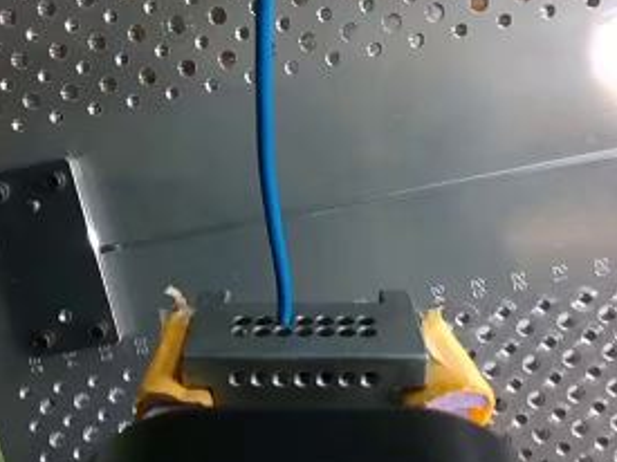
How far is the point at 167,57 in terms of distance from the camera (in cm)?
32.6

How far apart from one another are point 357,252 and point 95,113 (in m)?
0.149

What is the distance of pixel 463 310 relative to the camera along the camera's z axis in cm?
34.7

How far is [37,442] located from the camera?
1.228 ft

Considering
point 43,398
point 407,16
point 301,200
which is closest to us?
point 407,16

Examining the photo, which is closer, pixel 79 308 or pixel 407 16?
pixel 407 16

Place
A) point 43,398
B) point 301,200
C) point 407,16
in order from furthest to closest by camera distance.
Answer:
point 43,398 → point 301,200 → point 407,16

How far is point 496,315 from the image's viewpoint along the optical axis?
0.348 m

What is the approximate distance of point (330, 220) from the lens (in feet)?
1.117

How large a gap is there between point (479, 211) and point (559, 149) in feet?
0.155

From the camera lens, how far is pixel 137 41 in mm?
325

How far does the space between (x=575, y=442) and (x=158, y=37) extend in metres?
0.297

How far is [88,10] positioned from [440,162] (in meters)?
0.184

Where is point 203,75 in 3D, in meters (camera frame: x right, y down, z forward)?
(-0.051, -0.076, 0.327)

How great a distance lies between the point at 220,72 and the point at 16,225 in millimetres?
131

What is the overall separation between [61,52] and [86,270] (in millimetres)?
109

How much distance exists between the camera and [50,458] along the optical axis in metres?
0.376

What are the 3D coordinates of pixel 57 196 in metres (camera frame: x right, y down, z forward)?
(-0.127, -0.018, 0.339)

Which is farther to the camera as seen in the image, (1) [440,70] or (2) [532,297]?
(2) [532,297]

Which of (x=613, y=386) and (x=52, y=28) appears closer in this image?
(x=52, y=28)

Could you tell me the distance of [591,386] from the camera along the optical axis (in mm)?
352

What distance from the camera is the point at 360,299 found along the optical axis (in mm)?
349

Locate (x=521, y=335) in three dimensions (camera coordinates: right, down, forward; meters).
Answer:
(0.109, 0.053, 0.348)
